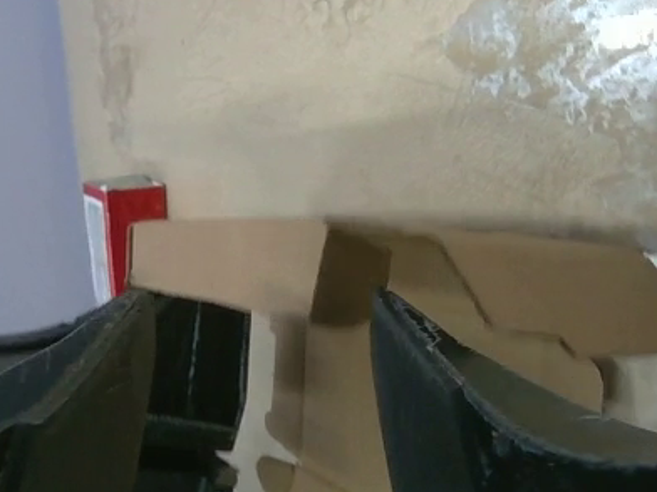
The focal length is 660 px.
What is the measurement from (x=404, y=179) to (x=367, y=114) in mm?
31

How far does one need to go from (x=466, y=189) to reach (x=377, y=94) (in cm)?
5.4

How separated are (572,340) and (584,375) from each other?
2.4 centimetres

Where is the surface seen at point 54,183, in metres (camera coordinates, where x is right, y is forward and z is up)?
(-0.276, 0.639, 0.063)

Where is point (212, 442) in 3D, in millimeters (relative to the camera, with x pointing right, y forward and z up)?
(-44, 246, -74)

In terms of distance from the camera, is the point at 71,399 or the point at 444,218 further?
the point at 444,218

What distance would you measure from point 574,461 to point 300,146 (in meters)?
0.25

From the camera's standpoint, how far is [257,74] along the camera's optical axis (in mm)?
316

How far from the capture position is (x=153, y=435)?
23.0 cm

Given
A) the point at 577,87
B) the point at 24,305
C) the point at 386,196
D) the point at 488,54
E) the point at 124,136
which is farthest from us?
the point at 24,305

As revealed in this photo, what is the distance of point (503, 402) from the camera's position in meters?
0.09

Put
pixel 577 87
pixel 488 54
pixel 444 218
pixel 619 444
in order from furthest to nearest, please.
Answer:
pixel 444 218
pixel 488 54
pixel 577 87
pixel 619 444

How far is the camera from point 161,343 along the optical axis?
0.25m

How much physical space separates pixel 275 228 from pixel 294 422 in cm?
17.2

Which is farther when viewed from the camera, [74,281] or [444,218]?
[74,281]

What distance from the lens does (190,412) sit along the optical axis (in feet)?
0.81

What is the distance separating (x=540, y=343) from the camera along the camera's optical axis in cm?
20.0

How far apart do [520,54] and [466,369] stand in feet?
0.42

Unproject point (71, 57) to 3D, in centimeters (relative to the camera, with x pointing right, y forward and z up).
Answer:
(-23.4, 57.6, 17.2)

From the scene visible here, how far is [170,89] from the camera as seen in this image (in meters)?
0.41

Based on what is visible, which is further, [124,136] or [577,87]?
[124,136]

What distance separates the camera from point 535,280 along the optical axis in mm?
179

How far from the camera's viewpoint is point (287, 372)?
1.058 ft
